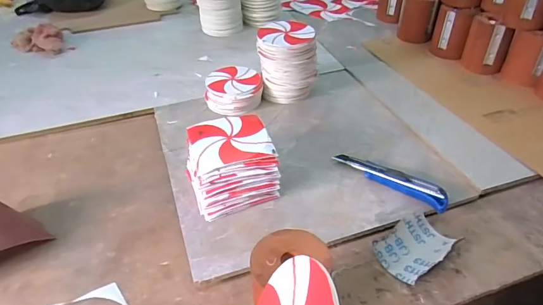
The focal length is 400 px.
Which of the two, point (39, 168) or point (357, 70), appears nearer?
point (39, 168)

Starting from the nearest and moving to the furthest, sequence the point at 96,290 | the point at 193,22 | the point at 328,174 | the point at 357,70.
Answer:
the point at 96,290 < the point at 328,174 < the point at 357,70 < the point at 193,22

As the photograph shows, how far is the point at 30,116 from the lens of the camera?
742 millimetres

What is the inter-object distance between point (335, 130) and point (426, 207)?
0.671 feet

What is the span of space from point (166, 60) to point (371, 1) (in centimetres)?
60.6

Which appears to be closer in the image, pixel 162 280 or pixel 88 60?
pixel 162 280

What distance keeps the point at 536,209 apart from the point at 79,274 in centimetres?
60.5

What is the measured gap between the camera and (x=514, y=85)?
2.581ft

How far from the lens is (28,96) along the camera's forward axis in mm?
785

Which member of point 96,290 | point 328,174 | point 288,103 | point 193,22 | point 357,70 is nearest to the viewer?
point 96,290

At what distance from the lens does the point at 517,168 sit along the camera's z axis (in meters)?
0.575

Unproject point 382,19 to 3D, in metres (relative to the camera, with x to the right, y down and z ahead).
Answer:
(0.283, -0.337, 1.015)

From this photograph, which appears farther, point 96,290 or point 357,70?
point 357,70

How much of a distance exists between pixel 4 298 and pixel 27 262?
0.156ft

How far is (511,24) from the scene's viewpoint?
735mm

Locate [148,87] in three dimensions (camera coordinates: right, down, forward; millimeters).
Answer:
(-246, -131, 797)

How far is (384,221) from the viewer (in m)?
0.516

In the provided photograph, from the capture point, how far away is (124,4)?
44.18 inches

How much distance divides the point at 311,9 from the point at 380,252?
774 millimetres

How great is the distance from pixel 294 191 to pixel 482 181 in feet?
0.883

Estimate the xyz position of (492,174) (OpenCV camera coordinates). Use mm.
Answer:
(318, 31, 575)

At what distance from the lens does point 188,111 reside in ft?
2.413

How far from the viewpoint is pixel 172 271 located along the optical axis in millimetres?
489
